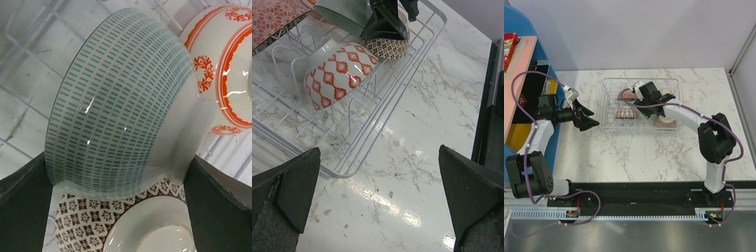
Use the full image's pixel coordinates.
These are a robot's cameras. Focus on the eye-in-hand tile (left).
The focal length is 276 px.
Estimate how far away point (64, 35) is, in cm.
21.1
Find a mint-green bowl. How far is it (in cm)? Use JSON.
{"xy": [124, 112], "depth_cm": 11.5}
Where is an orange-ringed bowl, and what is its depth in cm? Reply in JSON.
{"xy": [236, 70], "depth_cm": 19.3}
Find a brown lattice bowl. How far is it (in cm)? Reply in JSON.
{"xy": [84, 232], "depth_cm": 18.4}
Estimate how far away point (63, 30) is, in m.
0.209
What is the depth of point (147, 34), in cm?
12.7
